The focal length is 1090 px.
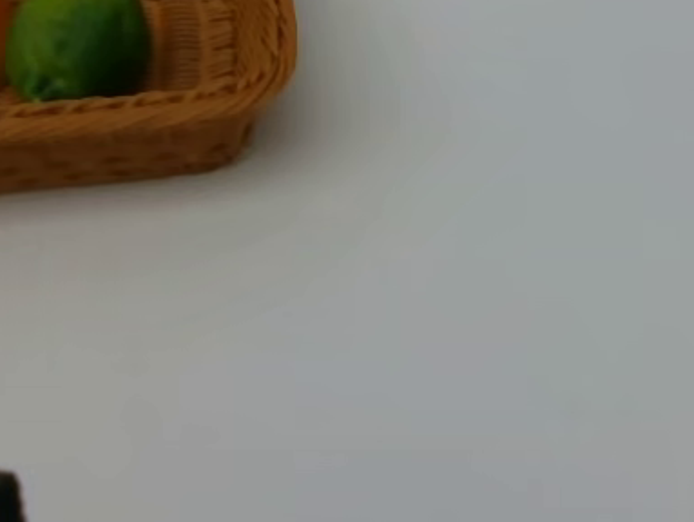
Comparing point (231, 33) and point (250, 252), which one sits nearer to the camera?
point (250, 252)

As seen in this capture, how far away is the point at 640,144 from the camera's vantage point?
1.700 feet

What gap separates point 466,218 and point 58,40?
0.20m

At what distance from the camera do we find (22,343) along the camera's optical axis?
0.46m

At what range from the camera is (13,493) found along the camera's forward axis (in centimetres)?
12.0

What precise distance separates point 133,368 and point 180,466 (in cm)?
5.3

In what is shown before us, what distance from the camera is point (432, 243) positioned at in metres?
0.48

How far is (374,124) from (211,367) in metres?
0.16

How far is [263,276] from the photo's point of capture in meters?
0.48

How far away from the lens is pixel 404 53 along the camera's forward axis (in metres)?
0.58

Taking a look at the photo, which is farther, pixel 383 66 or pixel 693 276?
pixel 383 66

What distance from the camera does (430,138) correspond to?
53.2 cm

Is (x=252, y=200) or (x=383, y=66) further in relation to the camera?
(x=383, y=66)

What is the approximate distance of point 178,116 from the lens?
0.47 meters

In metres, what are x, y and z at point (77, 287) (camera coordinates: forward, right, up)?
(0.482, -0.116, -0.011)

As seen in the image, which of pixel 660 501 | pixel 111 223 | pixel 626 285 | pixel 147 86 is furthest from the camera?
pixel 147 86

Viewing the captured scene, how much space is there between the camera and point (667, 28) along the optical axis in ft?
1.90

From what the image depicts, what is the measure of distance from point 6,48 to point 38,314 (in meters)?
0.16

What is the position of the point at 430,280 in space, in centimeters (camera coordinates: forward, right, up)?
(46.9, 3.6, -0.8)

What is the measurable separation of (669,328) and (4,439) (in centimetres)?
26.5

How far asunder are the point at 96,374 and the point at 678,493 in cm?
23.0

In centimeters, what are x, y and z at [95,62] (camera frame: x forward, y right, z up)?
(52.1, -11.8, 9.3)

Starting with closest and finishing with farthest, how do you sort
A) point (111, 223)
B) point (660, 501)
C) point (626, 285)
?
point (660, 501) < point (626, 285) < point (111, 223)
